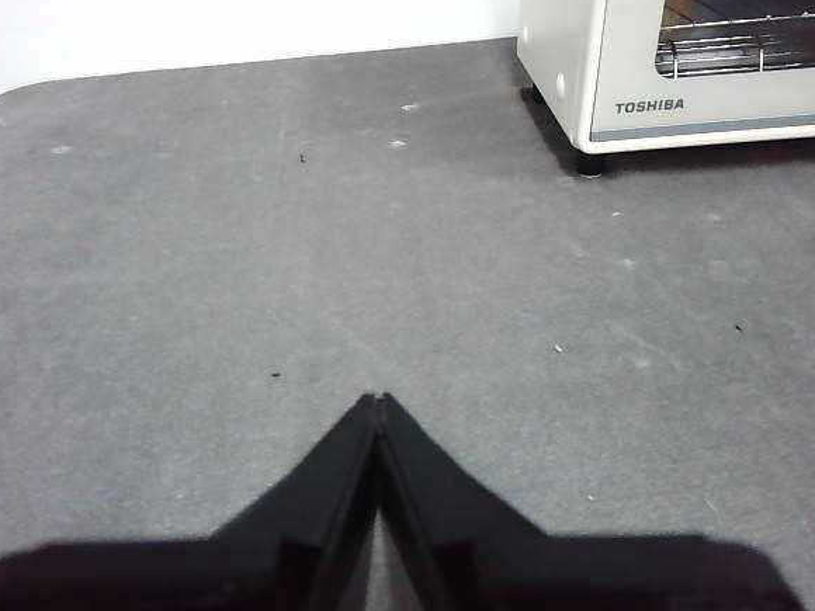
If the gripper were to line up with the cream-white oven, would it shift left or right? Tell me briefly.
Right, that's it.
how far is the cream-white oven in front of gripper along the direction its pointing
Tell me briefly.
About 28.7 centimetres, forward only.
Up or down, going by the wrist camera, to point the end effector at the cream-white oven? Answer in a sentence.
The gripper should go up.
